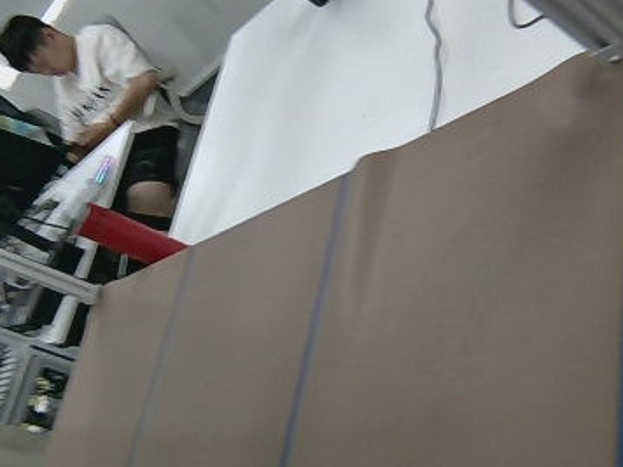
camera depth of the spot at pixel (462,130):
0.811 metres
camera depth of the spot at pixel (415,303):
0.759 metres
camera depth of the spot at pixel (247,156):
1.538 metres
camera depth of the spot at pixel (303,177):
1.305 metres
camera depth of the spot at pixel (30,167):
2.273 metres
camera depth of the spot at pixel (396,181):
0.874 metres
